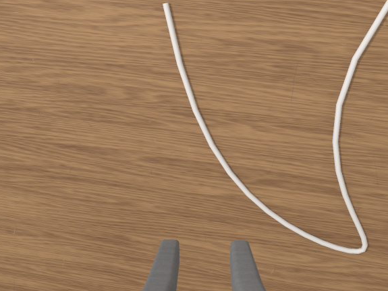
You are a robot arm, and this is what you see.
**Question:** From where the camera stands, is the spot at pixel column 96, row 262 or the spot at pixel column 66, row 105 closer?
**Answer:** spot at pixel column 66, row 105

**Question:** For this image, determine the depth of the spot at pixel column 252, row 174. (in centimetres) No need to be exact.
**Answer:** 37

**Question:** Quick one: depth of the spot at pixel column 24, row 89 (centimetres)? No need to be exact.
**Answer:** 38

